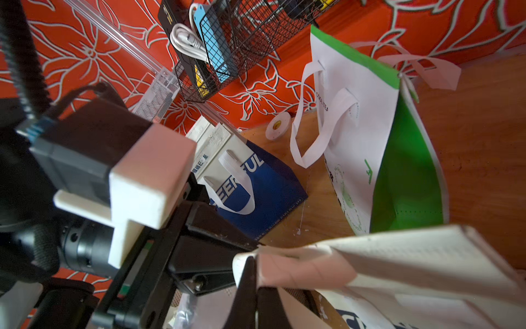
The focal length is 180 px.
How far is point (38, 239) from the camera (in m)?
0.13
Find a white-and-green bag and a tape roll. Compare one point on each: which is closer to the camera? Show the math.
White-and-green bag: at (373, 142), depth ≈ 16.3 cm
Tape roll: at (278, 126), depth ≈ 71.7 cm
Comparison: 16.3 < 71.7
Closer: white-and-green bag
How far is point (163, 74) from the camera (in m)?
0.69
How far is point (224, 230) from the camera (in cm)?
13.5
